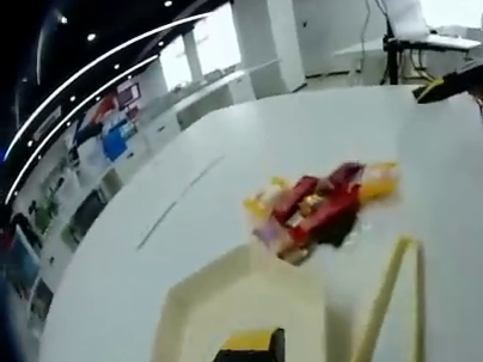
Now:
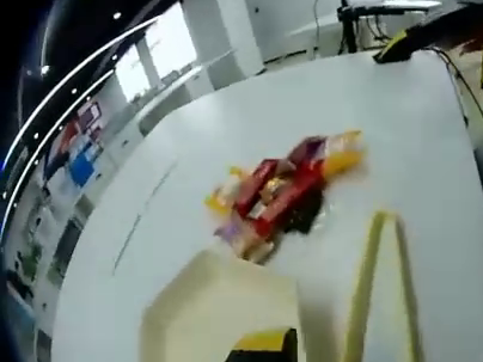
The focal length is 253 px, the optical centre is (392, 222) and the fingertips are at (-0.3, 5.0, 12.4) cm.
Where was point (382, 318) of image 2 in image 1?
[394, 327]
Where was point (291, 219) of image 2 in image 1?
[325, 232]
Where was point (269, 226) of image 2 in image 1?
[305, 235]
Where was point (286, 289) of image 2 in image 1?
[315, 292]
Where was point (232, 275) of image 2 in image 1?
[267, 271]
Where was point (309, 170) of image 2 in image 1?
[346, 192]
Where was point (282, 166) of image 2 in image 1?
[322, 185]
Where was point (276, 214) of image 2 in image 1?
[313, 226]
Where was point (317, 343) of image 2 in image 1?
[335, 340]
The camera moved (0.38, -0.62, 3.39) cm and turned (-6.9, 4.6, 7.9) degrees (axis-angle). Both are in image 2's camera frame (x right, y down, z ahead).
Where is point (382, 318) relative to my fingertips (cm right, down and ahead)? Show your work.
In image 1: (394, 327)
Lens distortion: too large to triangulate
Depth by eye ≈ 17.4 cm
Right of the camera ≈ -0.7 cm
Down from the camera ≈ 7.0 cm
From the fingertips = (right, down, depth) - fingertips = (-0.7, 7.0, 17.4) - (-0.3, 5.0, 12.4) = (-0.4, 2.0, 5.0) cm
Between the fingers? no
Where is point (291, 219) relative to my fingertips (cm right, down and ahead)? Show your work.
In image 1: (325, 232)
Lens distortion: too large to triangulate
Depth by eye ≈ 23.5 cm
Right of the camera ≈ -10.0 cm
Down from the camera ≈ -0.3 cm
From the fingertips = (right, down, depth) - fingertips = (-10.0, -0.3, 23.5) - (-0.3, 5.0, 12.4) = (-9.7, -5.3, 11.1) cm
Between the fingers? no
